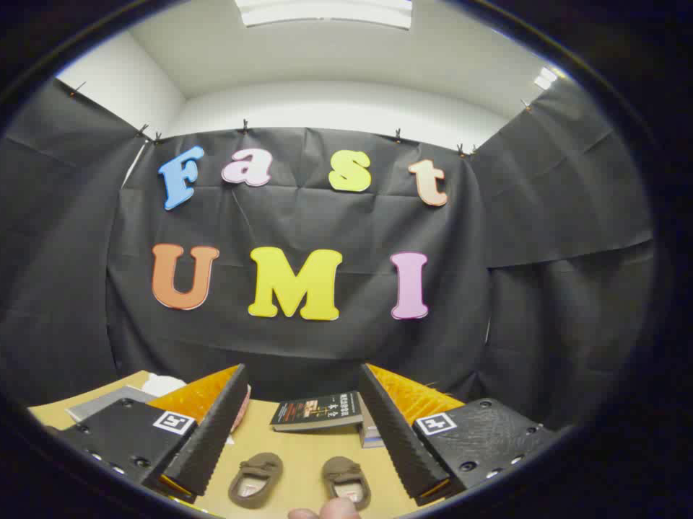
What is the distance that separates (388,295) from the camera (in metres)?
0.90

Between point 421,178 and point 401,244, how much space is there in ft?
1.35

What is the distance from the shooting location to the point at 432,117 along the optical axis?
126.4 centimetres

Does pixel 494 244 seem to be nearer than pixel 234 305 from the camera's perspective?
No

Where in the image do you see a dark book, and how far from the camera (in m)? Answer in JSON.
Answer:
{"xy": [317, 411], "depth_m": 0.525}

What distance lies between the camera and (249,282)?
846mm

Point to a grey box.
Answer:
(107,402)

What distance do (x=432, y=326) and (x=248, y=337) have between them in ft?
2.46

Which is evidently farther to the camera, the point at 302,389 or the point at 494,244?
the point at 494,244

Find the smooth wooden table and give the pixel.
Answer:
(293,450)

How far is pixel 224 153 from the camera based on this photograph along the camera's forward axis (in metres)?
0.95

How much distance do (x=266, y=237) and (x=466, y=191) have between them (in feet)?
3.29

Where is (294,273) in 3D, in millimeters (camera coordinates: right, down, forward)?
(-196, 62, 875)

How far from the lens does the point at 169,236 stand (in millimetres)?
831

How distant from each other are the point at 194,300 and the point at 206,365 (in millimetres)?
318

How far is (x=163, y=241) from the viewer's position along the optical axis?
0.82m

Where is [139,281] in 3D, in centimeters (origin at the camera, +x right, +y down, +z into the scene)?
(-92.2, 11.2, 73.3)

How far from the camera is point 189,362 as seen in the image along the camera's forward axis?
2.306 feet

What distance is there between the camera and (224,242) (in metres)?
0.87

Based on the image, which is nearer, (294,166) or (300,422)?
(300,422)
